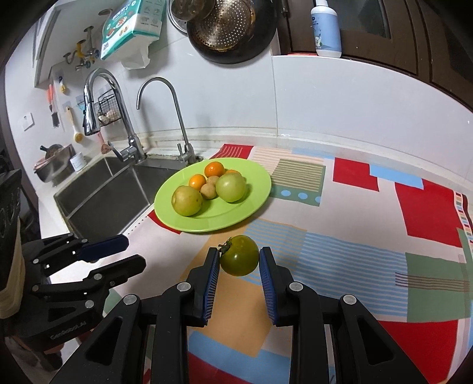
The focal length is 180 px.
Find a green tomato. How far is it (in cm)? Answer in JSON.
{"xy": [240, 259], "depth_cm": 11.4}
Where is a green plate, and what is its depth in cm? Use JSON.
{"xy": [257, 194], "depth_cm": 30.4}
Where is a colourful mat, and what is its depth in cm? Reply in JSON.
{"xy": [369, 236], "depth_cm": 21.8}
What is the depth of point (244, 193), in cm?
29.9
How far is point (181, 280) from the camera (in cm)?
21.0
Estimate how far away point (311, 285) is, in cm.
18.5
